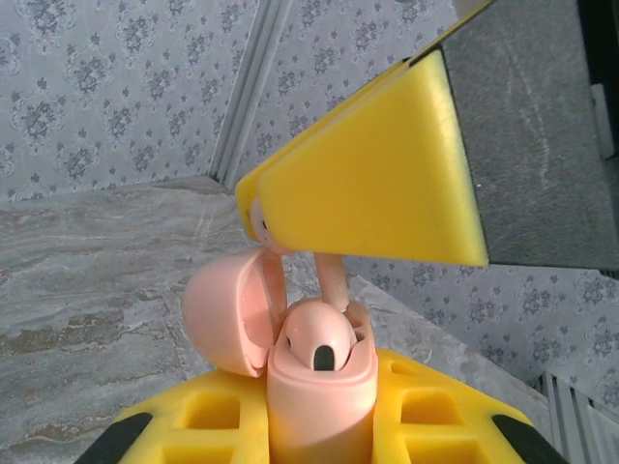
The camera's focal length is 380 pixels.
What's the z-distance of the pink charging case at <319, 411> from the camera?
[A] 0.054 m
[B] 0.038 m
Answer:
A
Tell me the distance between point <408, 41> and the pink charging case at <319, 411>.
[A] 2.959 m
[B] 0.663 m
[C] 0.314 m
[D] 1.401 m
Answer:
B
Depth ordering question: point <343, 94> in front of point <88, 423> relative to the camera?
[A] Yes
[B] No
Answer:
B
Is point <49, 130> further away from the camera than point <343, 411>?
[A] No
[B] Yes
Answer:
B
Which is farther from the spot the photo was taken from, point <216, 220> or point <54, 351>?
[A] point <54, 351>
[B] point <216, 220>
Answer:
B
